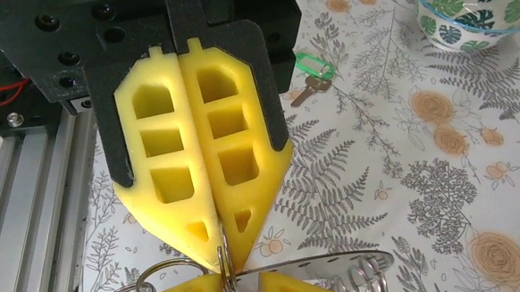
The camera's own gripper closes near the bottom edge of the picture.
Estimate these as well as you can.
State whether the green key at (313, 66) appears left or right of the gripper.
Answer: Hmm, right.
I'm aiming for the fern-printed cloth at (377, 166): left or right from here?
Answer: right
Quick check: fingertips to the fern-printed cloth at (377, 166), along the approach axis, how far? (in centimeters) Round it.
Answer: Roughly 20 centimeters.
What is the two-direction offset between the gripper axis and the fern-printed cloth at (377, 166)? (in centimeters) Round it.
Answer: The gripper should go 12 centimeters to the right and 6 centimeters down.
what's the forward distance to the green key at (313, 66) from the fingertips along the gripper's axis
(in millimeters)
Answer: About 302 millimeters along the axis.
